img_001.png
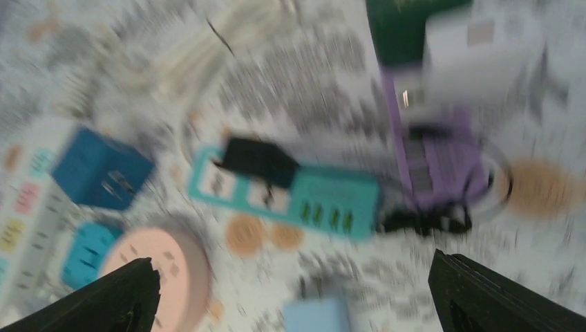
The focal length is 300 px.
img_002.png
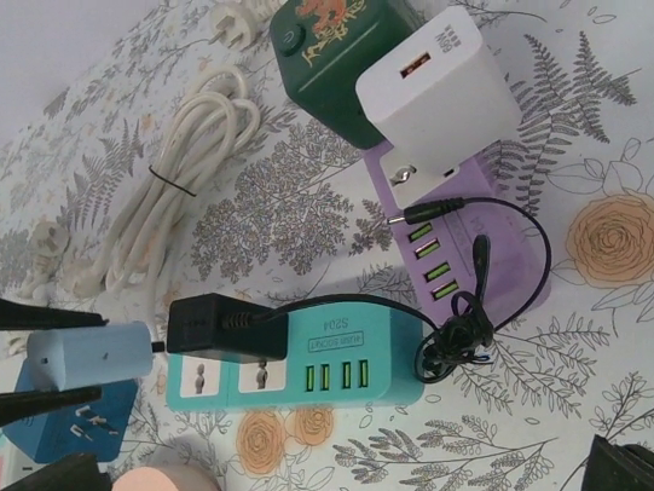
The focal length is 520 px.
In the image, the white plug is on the right.
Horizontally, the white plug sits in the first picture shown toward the right.
